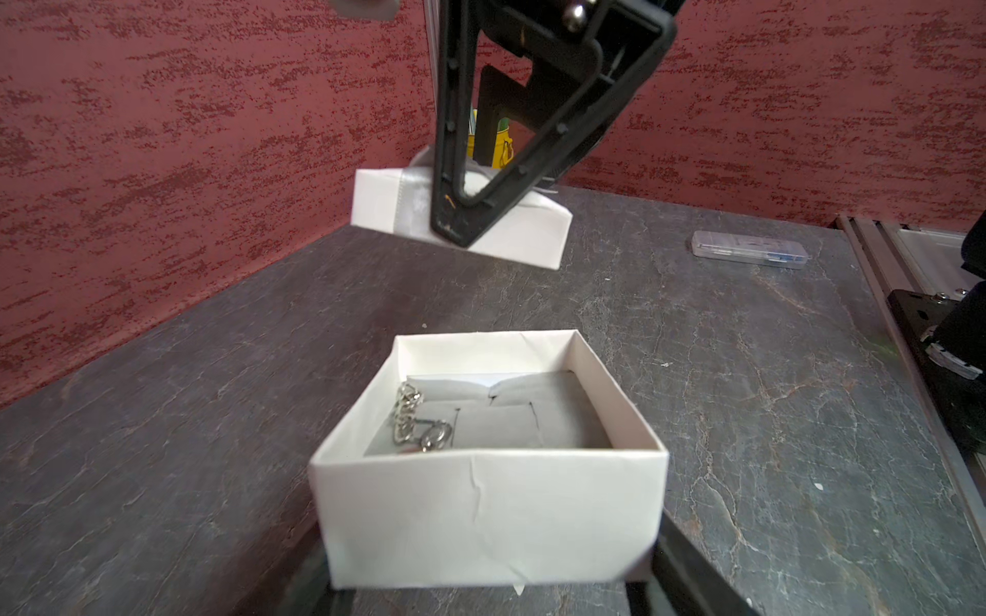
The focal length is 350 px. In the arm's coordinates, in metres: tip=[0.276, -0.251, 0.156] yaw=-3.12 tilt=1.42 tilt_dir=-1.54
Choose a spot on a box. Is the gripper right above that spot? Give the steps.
Box: pixel (487, 512)
Going straight down, the gripper lands: below the picture
Gap right in the picture ≈ 0.001 m
Gap up in the picture ≈ -0.014 m, ignoring height (the point only appears above the landing spot because of the viewpoint)
Picture right, in the arm's axes = (cos(yaw), sin(yaw)) = (cos(-3.12), sin(-3.12)) = (-1.000, -0.022)
Picture up, in the arm's axes = (-sin(yaw), cos(yaw)) = (0.022, -1.000)
Move = gap right × picture right + gap up × picture up = 0.001 × (-1.000, -0.022) + (-0.014) × (0.022, -1.000) = (-0.001, 0.014) m
Goal = tip + move = (0.276, -0.251) + (-0.001, 0.014) = (0.275, -0.237) m
Length of the move = √((-0.001)² + 0.014²) = 0.014 m
Lined up (within 0.02 m)? 0.014 < 0.02, so yes
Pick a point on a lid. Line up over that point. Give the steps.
Lid: pixel (384, 205)
Going straight down, the gripper lands: below the picture
Gap right in the picture ≈ -0.036 m
Gap up in the picture ≈ 0.077 m
Picture right, in the arm's axes = (cos(yaw), sin(yaw)) = (cos(-3.12), sin(-3.12)) = (-1.000, -0.022)
Picture up, in the arm's axes = (-sin(yaw), cos(yaw)) = (0.022, -1.000)
Move = gap right × picture right + gap up × picture up = -0.036 × (-1.000, -0.022) + 0.077 × (0.022, -1.000) = (0.038, -0.076) m
Goal = tip + move = (0.276, -0.251) + (0.038, -0.076) = (0.314, -0.327) m
Length of the move = √(0.038² + (-0.076)²) = 0.085 m
Lined up already (within 0.02 m)? 0.085 ≥ 0.02, so no
